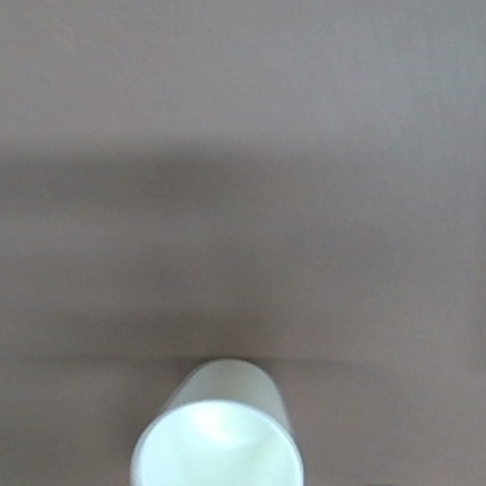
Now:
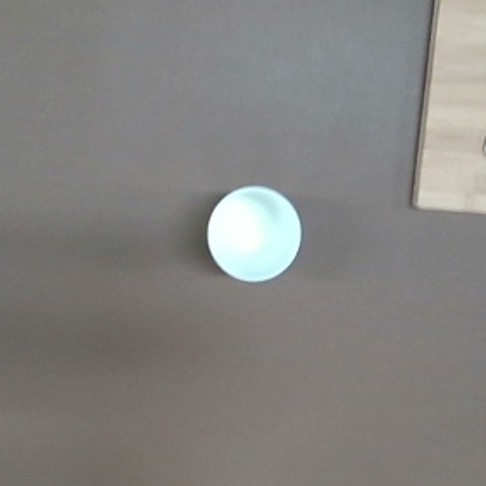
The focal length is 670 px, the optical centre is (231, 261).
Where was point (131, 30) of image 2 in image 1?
[11, 104]
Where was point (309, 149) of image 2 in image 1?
[323, 285]
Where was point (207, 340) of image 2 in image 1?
out of view
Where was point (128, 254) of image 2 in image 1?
[40, 455]
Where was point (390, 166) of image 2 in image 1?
[466, 309]
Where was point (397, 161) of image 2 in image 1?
[478, 300]
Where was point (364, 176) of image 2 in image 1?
[420, 327]
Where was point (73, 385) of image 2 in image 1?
out of view
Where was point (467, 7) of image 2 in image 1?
out of view
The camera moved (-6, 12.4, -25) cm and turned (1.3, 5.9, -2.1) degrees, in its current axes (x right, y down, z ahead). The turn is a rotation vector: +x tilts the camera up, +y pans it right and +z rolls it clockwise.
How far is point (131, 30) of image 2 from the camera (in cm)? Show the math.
Match in image 1: (11, 104)
Lens distortion: small
Without the rotation = (11, 104) rotated by (-1.3, -5.9, 2.1) degrees = (-61, 105)
Disparity in x = -61 - 131 = -192 px
Pixels from centre = -61 - 231 = -292 px
Depth = (focal length * move right - pixels from centre * move ahead) / disparity = (670 * (-6) - (-292) * (-25)) / (-192) = (-4020 - 7300) / (-192) = -11320 / (-192) = 59.0 cm
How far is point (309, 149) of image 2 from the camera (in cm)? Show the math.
Match in image 1: (323, 285)
Lens distortion: small
Without the rotation = (323, 285) rotated by (-1.3, -5.9, 2.1) degrees = (252, 302)
Disparity in y = 302 - 149 = 153 px
Pixels from centre = 302 - 261 = 41 px
Depth = (focal length * move down - pixels from centre * move ahead) / disparity = (670 * 12.4 - 41 * (-25)) / 153 = (8308 - (-1025)) / 153 = 9333 / 153 = 61.0 cm
